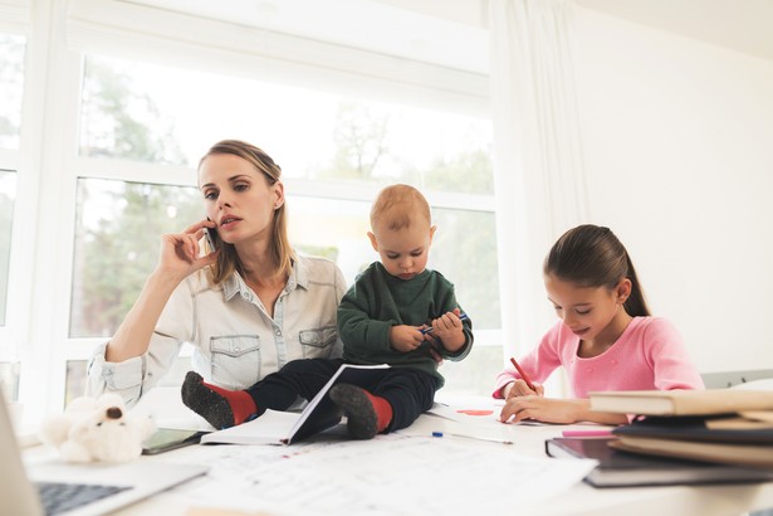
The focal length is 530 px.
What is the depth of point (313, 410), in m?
0.853
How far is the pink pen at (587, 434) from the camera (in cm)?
86.2
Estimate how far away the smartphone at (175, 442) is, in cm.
84.3
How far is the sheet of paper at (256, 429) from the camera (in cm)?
86.3
